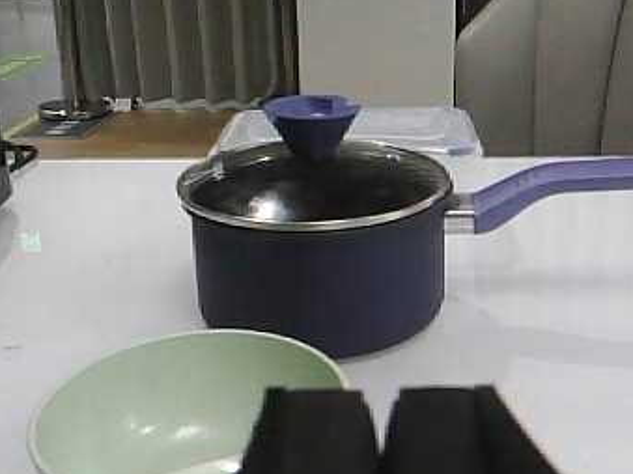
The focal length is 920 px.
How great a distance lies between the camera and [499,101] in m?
1.631

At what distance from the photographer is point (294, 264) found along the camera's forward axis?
522 millimetres

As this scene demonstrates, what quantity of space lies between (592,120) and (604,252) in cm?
100.9

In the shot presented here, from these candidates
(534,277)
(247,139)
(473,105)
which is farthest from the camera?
(473,105)

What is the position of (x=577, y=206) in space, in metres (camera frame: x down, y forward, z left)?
(-0.027, 0.783, -0.225)

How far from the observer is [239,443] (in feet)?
1.548

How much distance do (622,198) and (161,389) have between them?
0.489 m

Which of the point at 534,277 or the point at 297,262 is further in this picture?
the point at 534,277

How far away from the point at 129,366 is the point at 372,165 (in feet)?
0.717

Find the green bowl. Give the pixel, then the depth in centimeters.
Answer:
(155, 435), 47.7 centimeters

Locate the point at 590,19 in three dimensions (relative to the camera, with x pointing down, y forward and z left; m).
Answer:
(-0.383, 1.592, -0.484)

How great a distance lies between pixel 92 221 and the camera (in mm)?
783

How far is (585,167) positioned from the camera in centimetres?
57.4

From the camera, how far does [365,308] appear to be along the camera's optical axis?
539 mm

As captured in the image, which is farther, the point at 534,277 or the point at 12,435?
the point at 534,277

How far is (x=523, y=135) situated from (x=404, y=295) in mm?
1179

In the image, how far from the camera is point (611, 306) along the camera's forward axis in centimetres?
60.5

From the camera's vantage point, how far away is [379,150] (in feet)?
2.048
